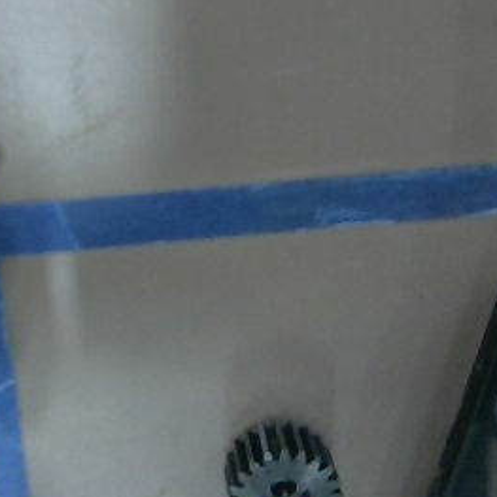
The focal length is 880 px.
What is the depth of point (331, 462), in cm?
17.1
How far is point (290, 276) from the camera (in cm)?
16.6
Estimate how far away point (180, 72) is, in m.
0.155
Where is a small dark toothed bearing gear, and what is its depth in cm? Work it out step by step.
Location: (284, 492)
Endpoints: (227, 489), (336, 473)
Size in the image = √((336 - 227)² + (489 - 473)²) = 110 px
Physical size ≈ 2.1 cm
Depth = focal length · physical size / size in the image = 880 · 2.1 / 110 = 16.8 cm
